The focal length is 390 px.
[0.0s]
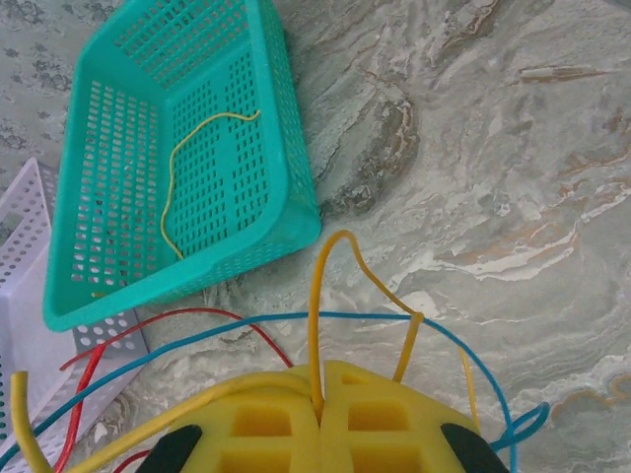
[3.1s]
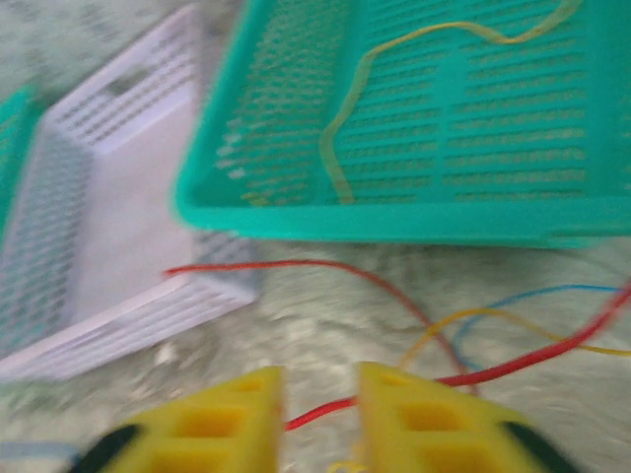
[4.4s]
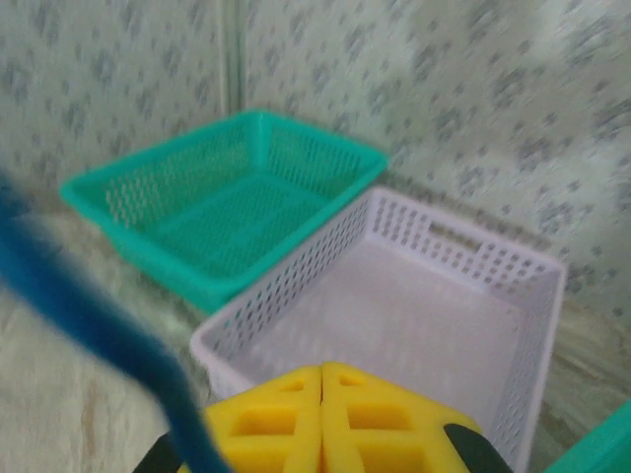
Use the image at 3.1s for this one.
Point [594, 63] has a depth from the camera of 0.244 m.
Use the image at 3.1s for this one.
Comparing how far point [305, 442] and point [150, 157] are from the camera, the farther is point [150, 157].
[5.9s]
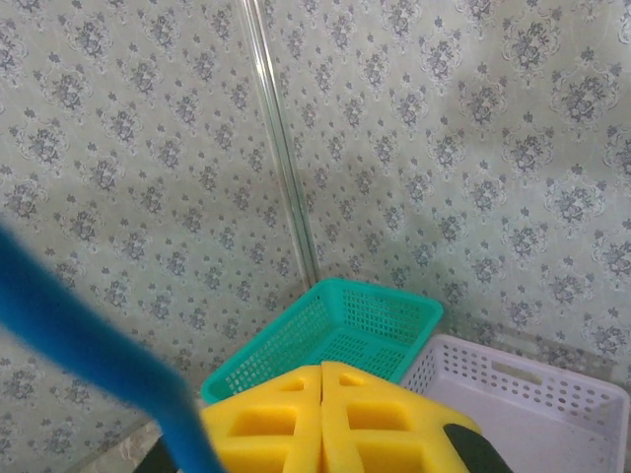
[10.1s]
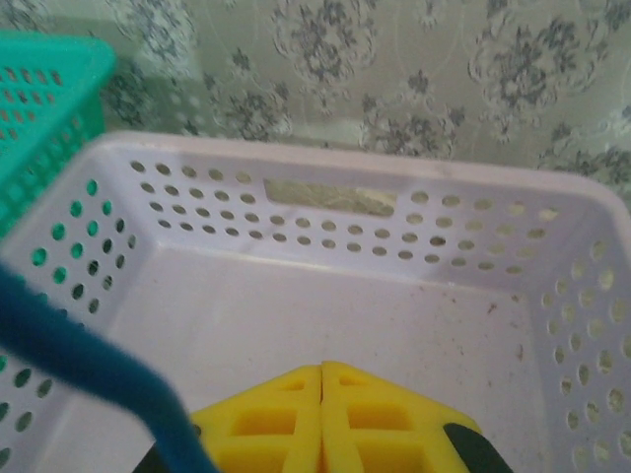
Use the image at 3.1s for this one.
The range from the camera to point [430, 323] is 0.233 m.
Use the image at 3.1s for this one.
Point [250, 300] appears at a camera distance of 0.300 m.
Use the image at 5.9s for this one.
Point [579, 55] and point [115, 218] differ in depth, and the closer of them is point [579, 55].
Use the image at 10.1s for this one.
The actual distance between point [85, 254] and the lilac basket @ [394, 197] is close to 0.162 m.
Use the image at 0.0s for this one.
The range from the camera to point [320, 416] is 0.069 m.
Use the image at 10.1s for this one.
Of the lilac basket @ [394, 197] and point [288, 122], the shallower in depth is the lilac basket @ [394, 197].
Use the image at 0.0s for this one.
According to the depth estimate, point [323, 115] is 0.362 m from the camera.
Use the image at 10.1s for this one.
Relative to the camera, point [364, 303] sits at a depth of 0.223 m.
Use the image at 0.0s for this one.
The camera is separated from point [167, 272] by 0.253 m.
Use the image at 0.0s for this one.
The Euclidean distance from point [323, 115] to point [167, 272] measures 0.204 m.
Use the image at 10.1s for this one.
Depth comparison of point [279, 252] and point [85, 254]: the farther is point [279, 252].
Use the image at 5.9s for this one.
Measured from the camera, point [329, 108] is 0.713 m away.
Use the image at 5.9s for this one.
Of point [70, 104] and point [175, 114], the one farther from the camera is point [175, 114].
